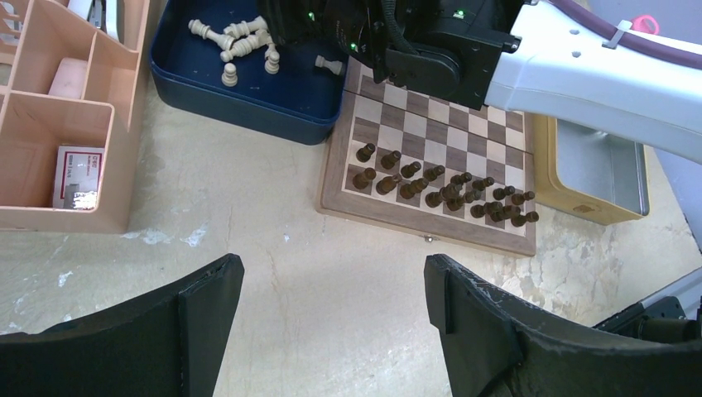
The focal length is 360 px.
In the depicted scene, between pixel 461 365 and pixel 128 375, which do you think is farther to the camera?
pixel 461 365

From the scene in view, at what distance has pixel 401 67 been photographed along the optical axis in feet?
0.839

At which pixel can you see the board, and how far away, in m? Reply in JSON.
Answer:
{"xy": [431, 133], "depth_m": 0.443}

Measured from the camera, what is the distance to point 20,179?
0.264 metres

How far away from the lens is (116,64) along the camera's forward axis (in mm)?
327

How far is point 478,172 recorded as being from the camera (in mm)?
453

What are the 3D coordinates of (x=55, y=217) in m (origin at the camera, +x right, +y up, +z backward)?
(-0.217, -0.012, -0.254)

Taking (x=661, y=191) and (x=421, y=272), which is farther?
(x=661, y=191)

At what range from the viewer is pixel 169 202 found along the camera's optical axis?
1.123 feet

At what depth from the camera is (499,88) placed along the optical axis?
0.815ft

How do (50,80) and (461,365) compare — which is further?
(50,80)

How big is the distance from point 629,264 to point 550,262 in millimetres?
167

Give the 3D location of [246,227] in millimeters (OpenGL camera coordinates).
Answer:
(-112, -26, -362)

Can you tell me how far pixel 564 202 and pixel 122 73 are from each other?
55.2cm

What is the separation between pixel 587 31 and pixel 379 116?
23.1 centimetres

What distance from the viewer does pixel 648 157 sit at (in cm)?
64.2

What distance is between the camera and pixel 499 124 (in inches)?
19.25

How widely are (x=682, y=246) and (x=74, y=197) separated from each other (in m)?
0.862
